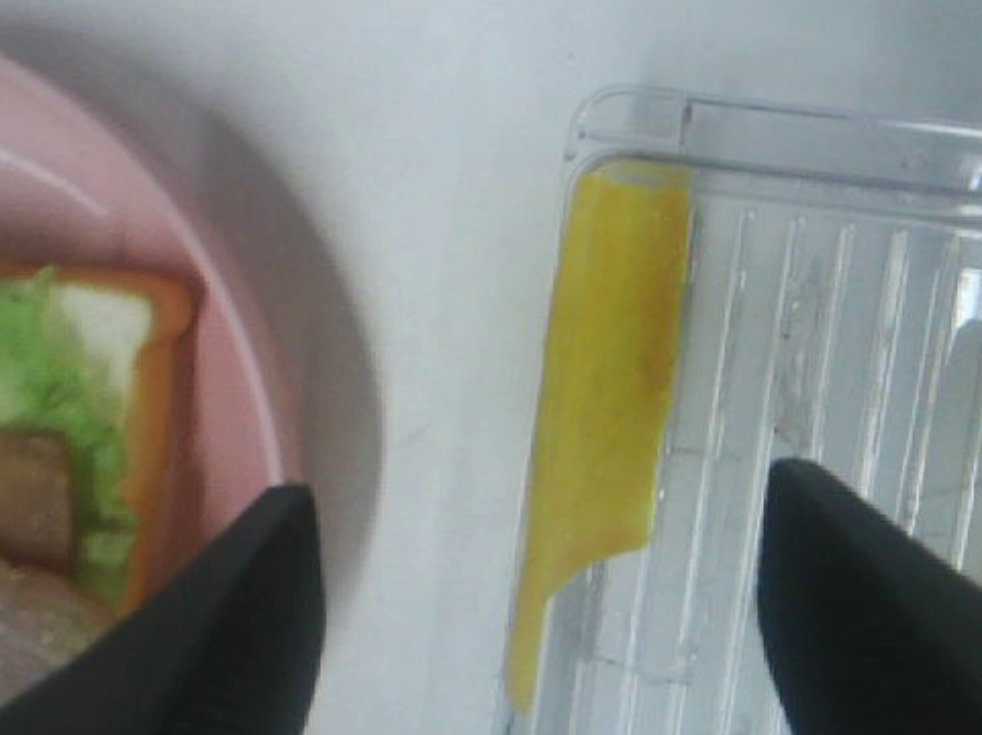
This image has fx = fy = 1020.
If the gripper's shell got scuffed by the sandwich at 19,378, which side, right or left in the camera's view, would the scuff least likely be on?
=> right
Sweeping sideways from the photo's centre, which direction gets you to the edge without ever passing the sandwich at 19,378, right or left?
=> right
